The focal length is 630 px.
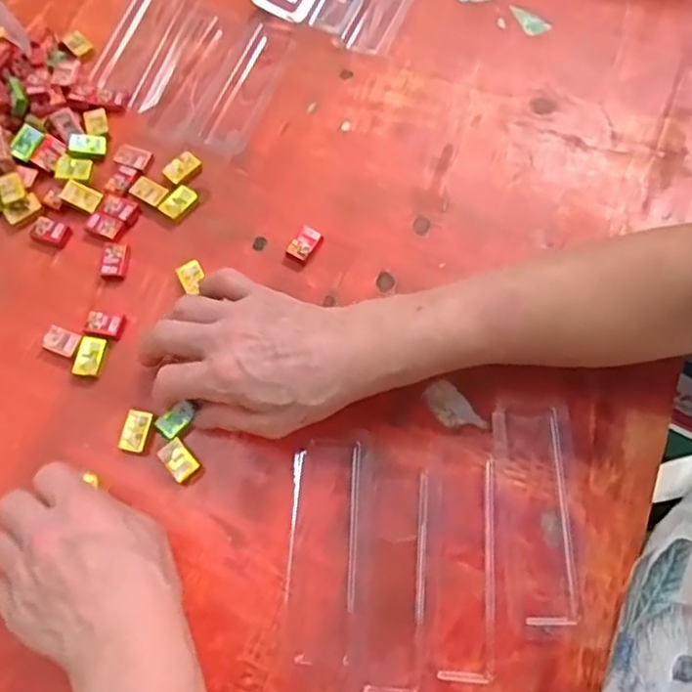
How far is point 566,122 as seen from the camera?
1.589 ft

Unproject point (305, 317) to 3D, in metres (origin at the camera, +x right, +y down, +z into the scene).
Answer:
(-0.024, -0.017, 0.369)

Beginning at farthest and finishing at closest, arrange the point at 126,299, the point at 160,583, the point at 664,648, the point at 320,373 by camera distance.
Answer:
the point at 126,299, the point at 320,373, the point at 160,583, the point at 664,648

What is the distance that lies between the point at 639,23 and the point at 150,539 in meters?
0.53

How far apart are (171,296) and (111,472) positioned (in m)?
0.12

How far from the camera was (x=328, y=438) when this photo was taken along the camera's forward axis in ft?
1.29

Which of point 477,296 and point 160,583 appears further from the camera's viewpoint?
point 477,296

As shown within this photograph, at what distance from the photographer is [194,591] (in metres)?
0.37

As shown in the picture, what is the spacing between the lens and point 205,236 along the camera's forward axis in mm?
458

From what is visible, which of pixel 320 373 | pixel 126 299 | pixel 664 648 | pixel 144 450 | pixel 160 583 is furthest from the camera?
pixel 126 299

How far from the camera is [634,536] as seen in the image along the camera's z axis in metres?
0.37

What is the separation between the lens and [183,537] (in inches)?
15.08

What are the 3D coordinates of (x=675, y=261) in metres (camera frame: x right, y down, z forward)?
(0.170, -0.044, 0.326)

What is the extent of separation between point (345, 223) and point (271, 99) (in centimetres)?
13.3

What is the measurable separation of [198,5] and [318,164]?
0.20 meters

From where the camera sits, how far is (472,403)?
1.326 feet

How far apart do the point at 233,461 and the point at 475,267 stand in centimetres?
20.9

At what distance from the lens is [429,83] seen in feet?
1.65

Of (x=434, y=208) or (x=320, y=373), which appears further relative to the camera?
(x=434, y=208)

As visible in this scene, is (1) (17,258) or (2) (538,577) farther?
(1) (17,258)

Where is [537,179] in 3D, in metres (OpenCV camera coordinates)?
(0.139, -0.121, 0.462)

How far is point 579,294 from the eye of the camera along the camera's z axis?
0.34 meters

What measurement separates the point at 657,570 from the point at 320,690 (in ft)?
0.61
